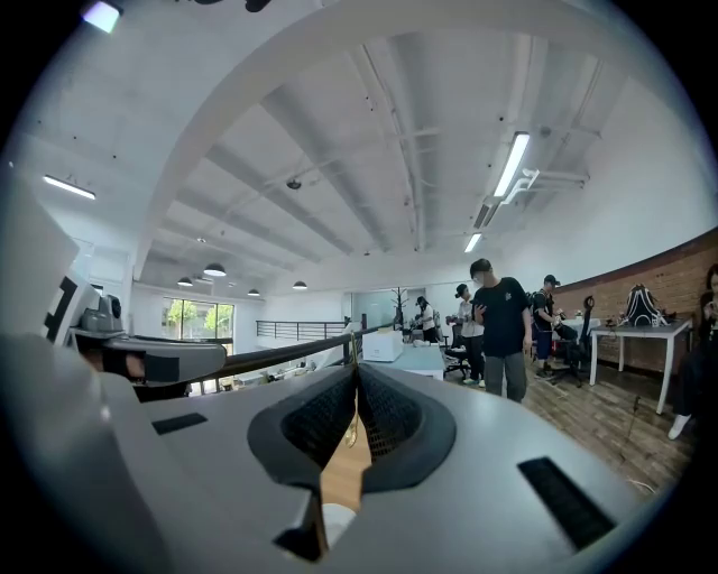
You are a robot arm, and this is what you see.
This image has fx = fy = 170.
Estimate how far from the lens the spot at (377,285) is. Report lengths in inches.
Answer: I'd say 236.4 inches.
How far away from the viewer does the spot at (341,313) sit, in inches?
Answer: About 247.9 inches from the camera.
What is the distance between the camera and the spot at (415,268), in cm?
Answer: The spot at (415,268) sits about 556.2 centimetres away.
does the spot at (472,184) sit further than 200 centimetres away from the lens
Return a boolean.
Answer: true
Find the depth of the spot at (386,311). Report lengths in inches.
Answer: It's 246.1 inches away.
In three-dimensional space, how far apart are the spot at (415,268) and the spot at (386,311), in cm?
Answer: 190.9 centimetres
